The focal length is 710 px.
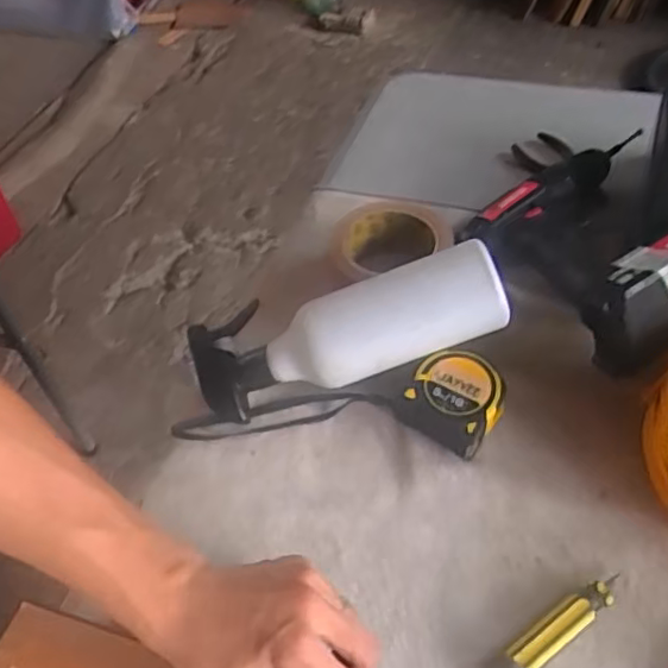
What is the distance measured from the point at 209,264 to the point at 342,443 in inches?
56.20

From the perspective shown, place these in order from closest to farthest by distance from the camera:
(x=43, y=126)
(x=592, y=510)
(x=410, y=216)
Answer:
(x=592, y=510) < (x=410, y=216) < (x=43, y=126)

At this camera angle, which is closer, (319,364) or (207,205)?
(319,364)

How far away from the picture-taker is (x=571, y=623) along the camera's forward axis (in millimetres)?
417

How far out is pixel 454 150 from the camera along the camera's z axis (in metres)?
0.765

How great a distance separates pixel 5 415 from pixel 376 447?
265 millimetres

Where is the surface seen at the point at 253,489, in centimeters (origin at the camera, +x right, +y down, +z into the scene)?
(-5.7, 11.0, 50.4)

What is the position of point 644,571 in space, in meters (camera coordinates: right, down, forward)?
(0.193, 0.147, 0.441)

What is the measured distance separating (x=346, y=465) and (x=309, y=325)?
0.347 feet

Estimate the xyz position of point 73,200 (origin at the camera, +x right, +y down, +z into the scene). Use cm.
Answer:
(-77.1, -39.5, 210.1)

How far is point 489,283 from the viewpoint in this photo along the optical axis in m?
0.497

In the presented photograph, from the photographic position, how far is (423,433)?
0.516 m

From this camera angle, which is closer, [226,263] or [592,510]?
[592,510]

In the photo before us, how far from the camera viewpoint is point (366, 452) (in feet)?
1.713

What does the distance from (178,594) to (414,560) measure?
167 mm

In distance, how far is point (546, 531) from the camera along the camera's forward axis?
46.7 centimetres

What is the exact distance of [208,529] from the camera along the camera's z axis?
491mm

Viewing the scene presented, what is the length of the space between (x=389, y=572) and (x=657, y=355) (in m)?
0.244

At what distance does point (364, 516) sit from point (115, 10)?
2601mm

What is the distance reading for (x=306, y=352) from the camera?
1.708 feet

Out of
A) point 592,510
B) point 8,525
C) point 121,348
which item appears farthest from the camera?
point 121,348

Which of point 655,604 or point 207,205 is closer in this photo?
point 655,604

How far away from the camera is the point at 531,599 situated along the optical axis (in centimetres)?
44.2
